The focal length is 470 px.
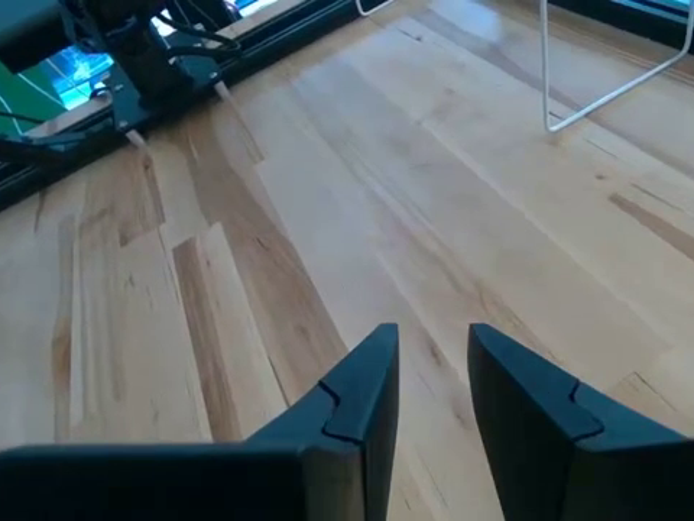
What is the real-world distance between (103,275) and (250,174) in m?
0.14

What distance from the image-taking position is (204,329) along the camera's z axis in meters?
0.32

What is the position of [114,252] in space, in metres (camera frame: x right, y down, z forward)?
(-0.194, -0.007, 0.414)

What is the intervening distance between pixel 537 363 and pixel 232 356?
24.5 centimetres

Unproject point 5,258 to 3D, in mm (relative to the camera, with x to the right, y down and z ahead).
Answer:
(-321, -2, 473)

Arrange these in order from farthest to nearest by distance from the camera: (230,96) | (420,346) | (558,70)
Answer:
1. (230,96)
2. (558,70)
3. (420,346)

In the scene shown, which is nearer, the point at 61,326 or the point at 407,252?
the point at 407,252

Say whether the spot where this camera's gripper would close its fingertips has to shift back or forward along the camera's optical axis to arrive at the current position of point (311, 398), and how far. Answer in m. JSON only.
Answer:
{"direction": "back", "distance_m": 0.037}

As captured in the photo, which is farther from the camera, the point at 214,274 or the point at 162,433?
the point at 214,274

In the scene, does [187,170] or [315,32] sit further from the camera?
[315,32]

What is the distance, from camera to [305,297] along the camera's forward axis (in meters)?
0.31

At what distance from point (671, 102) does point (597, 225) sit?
121 mm

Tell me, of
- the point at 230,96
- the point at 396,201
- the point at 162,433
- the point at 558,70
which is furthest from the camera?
the point at 230,96

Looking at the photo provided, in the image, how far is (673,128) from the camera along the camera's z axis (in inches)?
11.10

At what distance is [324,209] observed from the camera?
355mm

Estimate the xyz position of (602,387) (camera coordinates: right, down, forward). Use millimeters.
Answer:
(118, 58, 204)

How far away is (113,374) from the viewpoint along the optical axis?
324 millimetres

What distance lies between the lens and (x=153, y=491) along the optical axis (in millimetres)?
36

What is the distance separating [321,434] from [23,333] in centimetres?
41.0

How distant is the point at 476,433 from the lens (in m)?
0.21

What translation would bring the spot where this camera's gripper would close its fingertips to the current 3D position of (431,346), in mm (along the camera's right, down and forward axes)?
(24, 28, 143)

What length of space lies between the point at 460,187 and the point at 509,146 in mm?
50

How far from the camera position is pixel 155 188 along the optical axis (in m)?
0.46

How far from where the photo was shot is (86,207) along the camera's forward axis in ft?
1.58

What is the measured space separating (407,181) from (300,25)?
31.3 cm

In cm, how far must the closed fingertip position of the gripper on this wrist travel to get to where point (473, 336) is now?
1.0

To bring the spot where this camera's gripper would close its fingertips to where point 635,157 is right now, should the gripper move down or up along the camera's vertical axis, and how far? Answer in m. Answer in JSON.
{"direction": "up", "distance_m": 0.085}
